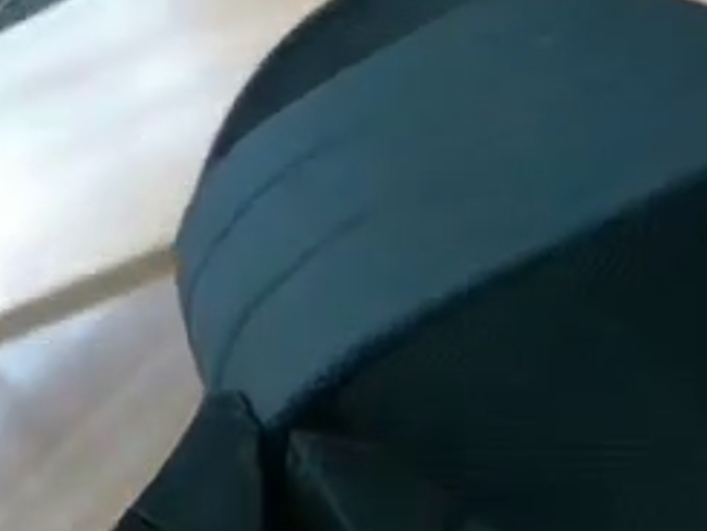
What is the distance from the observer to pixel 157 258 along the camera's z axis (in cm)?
26.3

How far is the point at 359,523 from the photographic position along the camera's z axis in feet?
0.24

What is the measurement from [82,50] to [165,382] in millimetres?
160

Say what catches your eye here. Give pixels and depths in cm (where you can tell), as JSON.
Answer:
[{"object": "black slide", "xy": [604, 177]}, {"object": "shelf board", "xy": [171, 122], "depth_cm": 30.6}]

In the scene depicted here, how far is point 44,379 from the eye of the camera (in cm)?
46.0

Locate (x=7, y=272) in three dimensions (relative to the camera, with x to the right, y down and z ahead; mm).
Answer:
(-108, 2, 278)

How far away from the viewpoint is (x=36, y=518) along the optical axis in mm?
397

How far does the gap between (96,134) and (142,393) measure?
0.516 ft

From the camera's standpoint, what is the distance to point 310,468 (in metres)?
0.08

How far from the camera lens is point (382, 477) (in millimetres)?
81

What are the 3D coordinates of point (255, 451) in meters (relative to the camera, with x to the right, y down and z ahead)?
(-0.009, 0.017, 0.085)

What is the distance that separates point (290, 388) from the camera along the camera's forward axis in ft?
0.32

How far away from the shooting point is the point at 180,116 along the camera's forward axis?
306 mm
